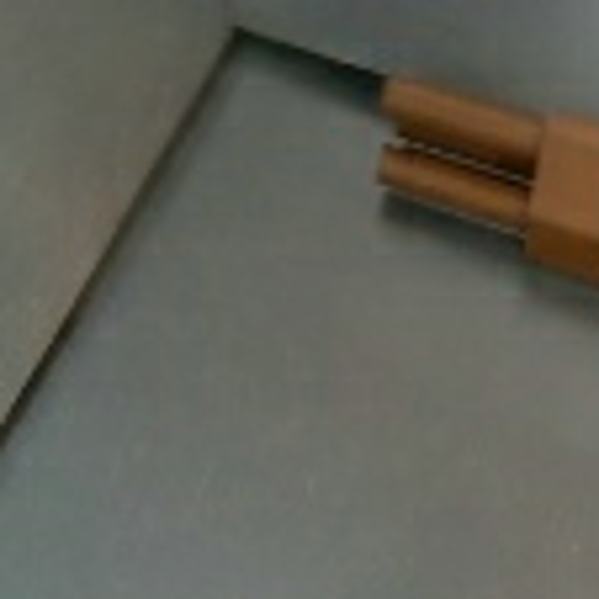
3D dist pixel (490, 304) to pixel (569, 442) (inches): 1.9
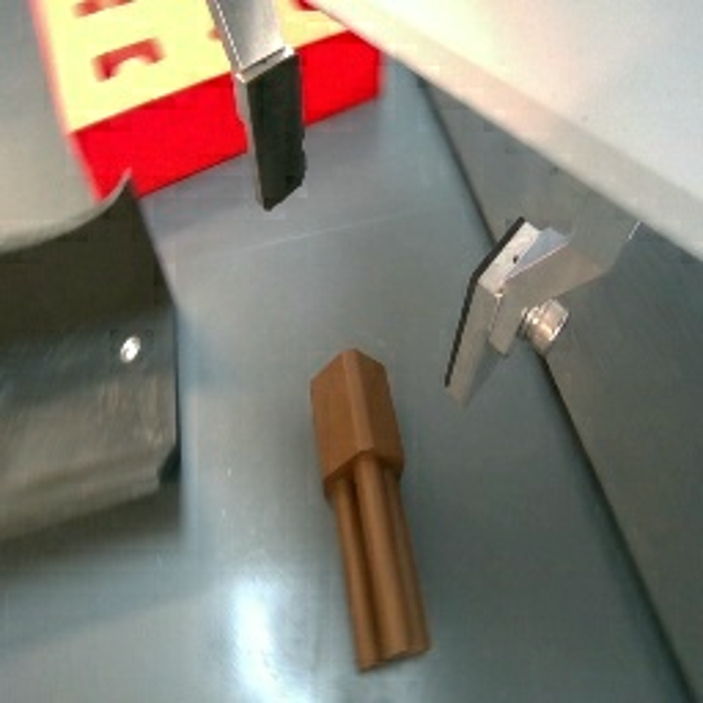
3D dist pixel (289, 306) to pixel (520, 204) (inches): 6.1
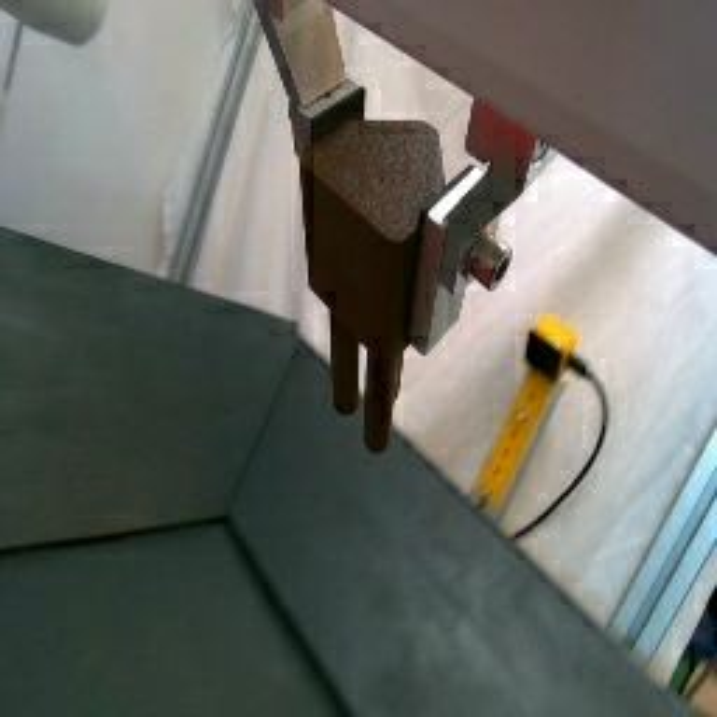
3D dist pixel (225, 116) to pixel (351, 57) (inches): 11.7
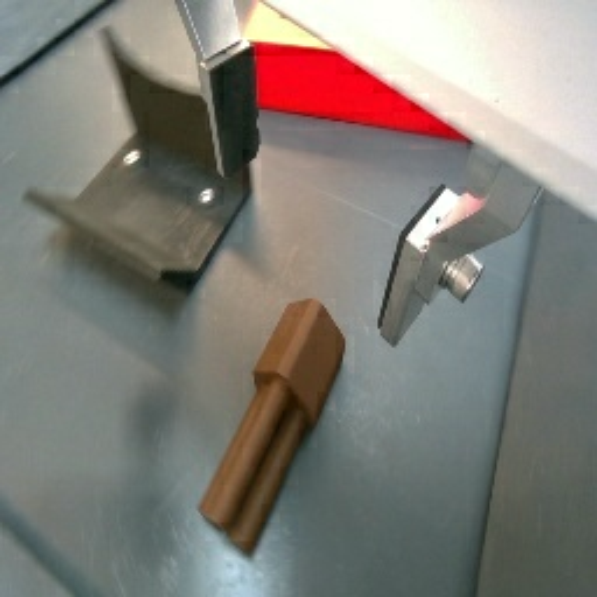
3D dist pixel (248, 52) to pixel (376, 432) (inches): 6.4
